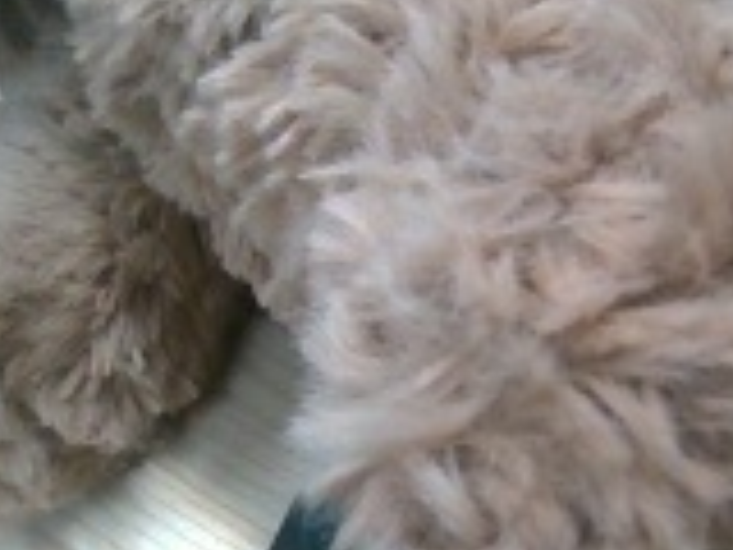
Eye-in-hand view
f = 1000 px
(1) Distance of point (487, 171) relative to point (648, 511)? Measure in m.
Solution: approximately 0.029 metres
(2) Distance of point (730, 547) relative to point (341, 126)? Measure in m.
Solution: approximately 0.051 metres
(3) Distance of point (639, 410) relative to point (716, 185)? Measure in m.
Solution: approximately 0.018 metres
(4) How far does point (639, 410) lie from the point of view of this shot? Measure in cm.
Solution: approximately 6.5 centimetres
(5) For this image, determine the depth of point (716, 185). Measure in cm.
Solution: approximately 6.9 centimetres
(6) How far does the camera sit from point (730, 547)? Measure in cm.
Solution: approximately 6.1 centimetres
